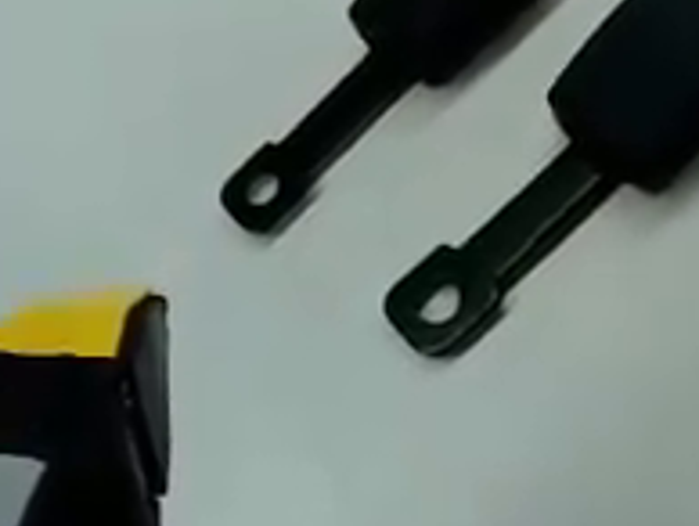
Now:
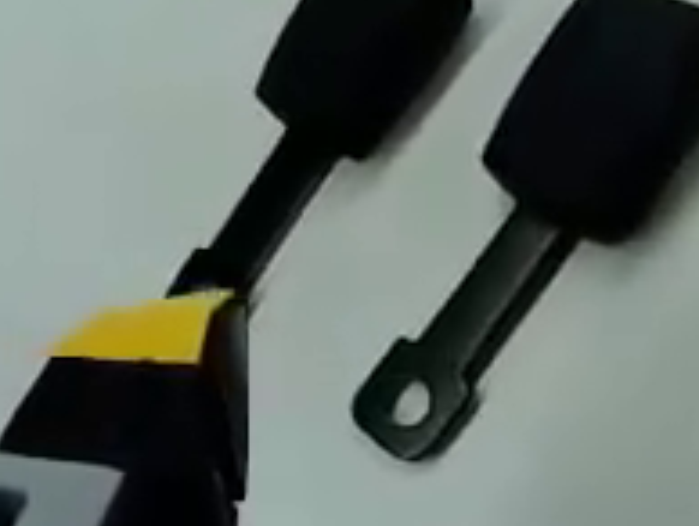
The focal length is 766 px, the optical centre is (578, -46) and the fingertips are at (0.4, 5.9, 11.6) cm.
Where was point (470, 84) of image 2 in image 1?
[546, 33]
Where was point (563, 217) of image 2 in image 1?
[609, 162]
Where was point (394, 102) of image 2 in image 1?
[475, 39]
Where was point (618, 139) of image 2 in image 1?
[672, 98]
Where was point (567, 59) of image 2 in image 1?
[637, 22]
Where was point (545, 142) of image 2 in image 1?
[606, 91]
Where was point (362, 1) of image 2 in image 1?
out of view
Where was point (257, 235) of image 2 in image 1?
[326, 139]
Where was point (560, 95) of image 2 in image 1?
[626, 53]
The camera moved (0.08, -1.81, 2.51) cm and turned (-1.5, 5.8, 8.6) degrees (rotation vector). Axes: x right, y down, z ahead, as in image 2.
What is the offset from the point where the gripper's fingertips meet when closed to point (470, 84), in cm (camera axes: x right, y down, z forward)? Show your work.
Same point in image 1: (546, 33)
Lens distortion: small
Without the rotation = (546, 33) rotated by (1.5, -5.8, -8.6) degrees = (479, 23)
Shift in y = 23 - 84 = -61 px
Pixels from centre = 23 - (-46) = 69 px
Depth = (focal length * move down - pixels from centre * move ahead) / shift = (766 * (-1.81) - 69 * 2.51) / (-61) = (-1386.46 - 173.19) / (-61) = -1559.65 / (-61) = 25.6 cm
Right of the camera = (x - centre x) * depth / focal length = (470 - 578) * 25.6 / 766 = -3.6 cm
Down from the camera = (y - centre y) * depth / focal length = (84 - (-46)) * 25.6 / 766 = 4.3 cm
From the fingertips = (right, down, depth) - fingertips = (-3.6, 4.3, 25.6) - (0.4, 5.9, 11.6) = (-4.0, -1.6, 14.0) cm
Would the fingertips close on that exact spot? no
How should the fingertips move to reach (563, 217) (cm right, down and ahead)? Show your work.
Same point in image 1: (609, 162)
Lens distortion: too large to triangulate
Estimated depth: about 20.7 cm
Right of the camera: about -0.4 cm
Down from the camera: about 7.4 cm
From the fingertips = (right, down, depth) - fingertips = (-0.4, 7.4, 20.7) - (0.4, 5.9, 11.6) = (-0.8, 1.5, 9.1) cm
Would the fingertips close on that exact spot? no
